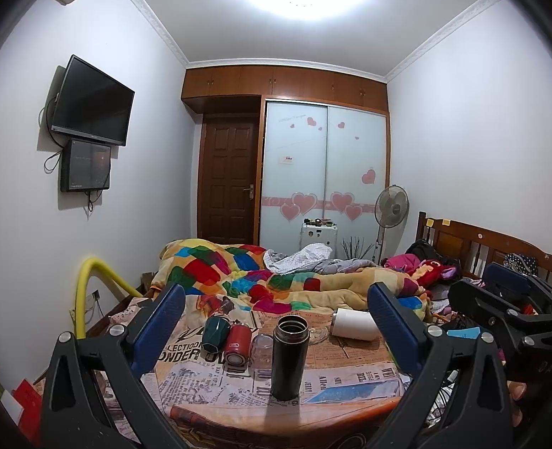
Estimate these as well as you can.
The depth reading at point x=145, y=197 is 1.75 m.
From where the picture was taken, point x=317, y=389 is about 0.38 m away.
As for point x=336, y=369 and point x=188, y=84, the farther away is point x=188, y=84.
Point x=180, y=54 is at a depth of 1.74 m.
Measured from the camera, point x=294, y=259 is 1.36 m away.
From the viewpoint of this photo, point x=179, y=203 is 2.58 m away.
